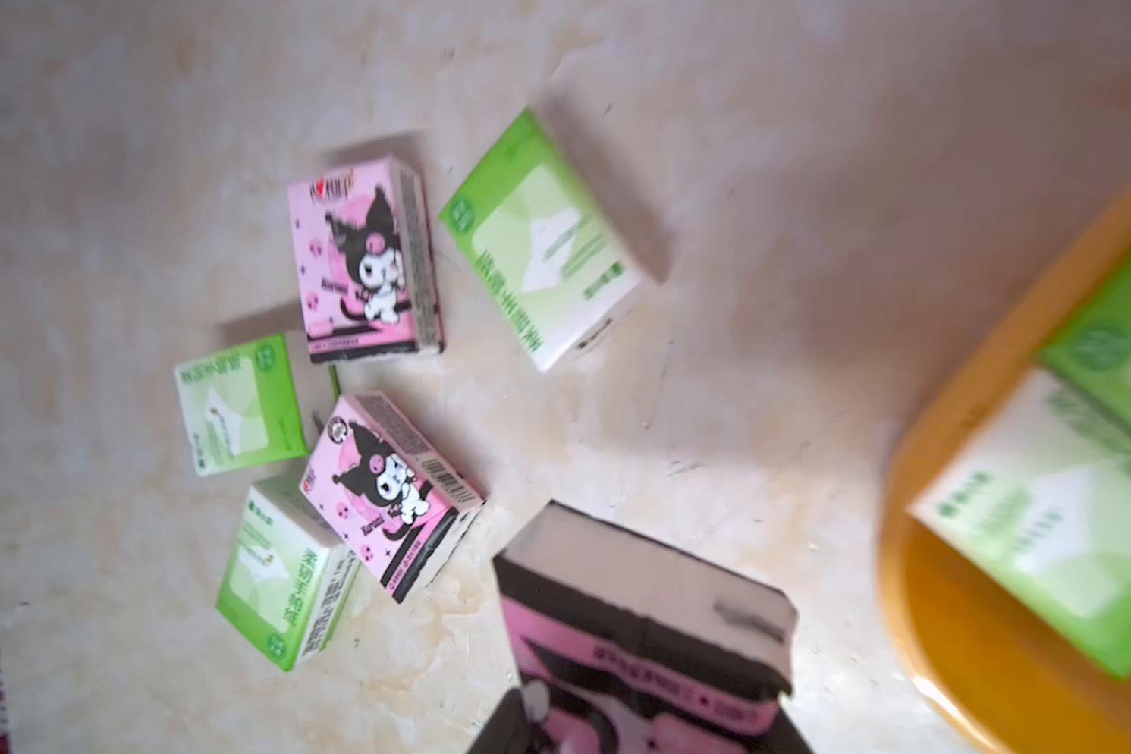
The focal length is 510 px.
To bring the green packet seen at (x=1063, y=507) into the middle of the view after focusing on the corner pink packet seen at (x=385, y=491), should I tell the operator to pan left or right?
a: right b: left
a
Which should a helper touch first if told to work through the objects from right to left in this photo, the corner pink packet seen at (x=385, y=491) or the green packet seen at (x=1063, y=507)?
a: the green packet b: the corner pink packet
a
Would the box seen at (x=360, y=216) survive a crop that discards the left half of the image?
a: no b: yes
a
